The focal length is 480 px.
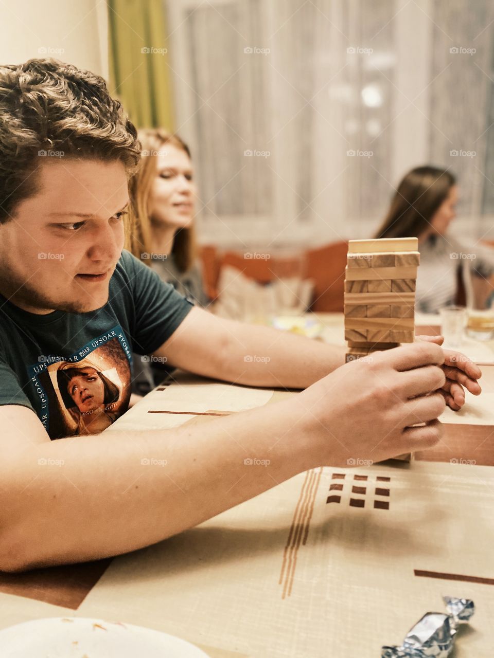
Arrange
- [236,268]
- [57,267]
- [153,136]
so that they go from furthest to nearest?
[236,268] > [153,136] > [57,267]

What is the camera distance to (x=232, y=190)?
93.7 inches

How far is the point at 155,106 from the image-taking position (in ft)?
3.00

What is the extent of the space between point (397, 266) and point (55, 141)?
33 cm

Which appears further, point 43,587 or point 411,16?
point 411,16

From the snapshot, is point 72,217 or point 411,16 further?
point 411,16

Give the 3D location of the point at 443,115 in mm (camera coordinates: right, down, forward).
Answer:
(887, -964, 2174)

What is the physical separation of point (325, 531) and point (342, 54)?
7.51 ft

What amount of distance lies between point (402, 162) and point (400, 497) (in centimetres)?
210

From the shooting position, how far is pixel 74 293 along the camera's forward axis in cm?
50

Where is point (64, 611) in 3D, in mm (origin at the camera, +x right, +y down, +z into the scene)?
(-132, 205, 349)

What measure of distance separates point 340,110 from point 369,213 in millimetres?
493

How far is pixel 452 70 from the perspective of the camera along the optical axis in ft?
6.95

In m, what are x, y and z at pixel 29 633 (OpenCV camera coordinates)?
(-0.14, 0.20, 0.31)

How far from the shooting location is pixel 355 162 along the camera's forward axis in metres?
2.27

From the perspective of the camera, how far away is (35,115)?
0.42m

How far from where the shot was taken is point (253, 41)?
83.4 inches

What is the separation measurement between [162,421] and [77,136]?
318mm

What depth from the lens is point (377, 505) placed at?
0.47m

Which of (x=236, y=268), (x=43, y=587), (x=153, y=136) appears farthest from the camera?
(x=236, y=268)

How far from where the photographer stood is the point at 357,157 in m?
2.28

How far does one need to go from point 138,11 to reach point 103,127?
13.7 inches

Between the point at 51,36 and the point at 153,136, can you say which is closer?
the point at 51,36
